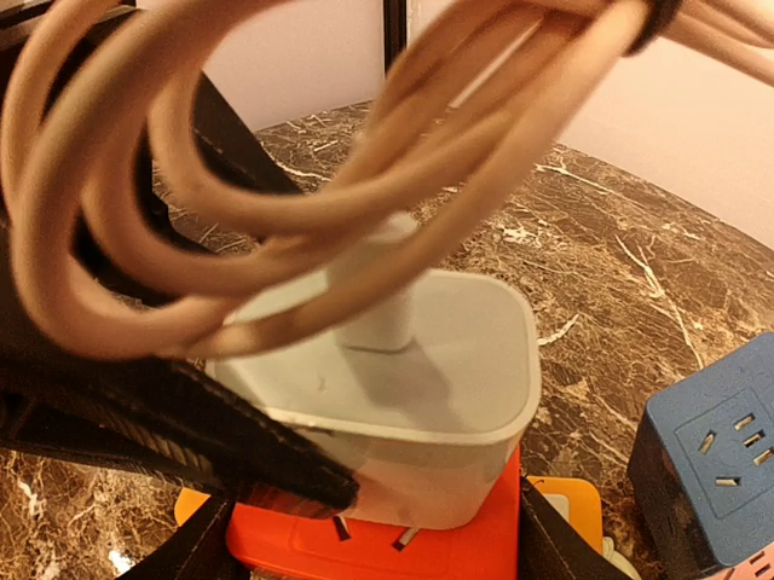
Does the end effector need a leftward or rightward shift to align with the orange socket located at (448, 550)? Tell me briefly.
To line up with the orange socket located at (448, 550), the gripper must shift right.
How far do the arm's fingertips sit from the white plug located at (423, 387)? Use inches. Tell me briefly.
The distance separating the white plug located at (423, 387) from the fingertips is 2 inches.
